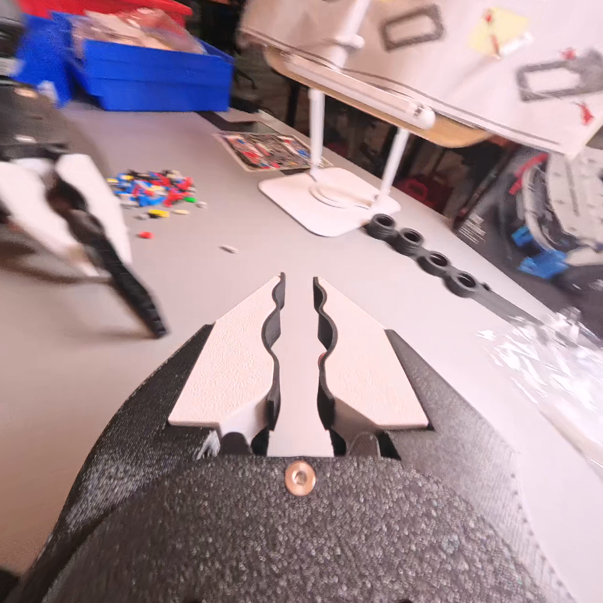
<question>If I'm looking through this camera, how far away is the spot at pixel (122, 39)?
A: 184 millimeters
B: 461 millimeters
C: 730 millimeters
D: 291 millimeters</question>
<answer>B</answer>
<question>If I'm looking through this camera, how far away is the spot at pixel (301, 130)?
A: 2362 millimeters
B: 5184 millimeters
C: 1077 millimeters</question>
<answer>A</answer>
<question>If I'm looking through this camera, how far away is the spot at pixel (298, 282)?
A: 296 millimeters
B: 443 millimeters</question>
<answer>A</answer>
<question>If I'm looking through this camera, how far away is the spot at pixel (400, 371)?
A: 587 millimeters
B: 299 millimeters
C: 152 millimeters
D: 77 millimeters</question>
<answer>D</answer>
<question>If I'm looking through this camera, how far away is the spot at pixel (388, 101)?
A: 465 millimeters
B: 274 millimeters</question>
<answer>B</answer>
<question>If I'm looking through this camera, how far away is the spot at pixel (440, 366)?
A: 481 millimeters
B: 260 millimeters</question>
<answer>B</answer>
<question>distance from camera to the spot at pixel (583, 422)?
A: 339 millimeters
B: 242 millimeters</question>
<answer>B</answer>
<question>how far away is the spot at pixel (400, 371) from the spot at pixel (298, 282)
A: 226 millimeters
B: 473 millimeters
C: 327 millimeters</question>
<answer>A</answer>
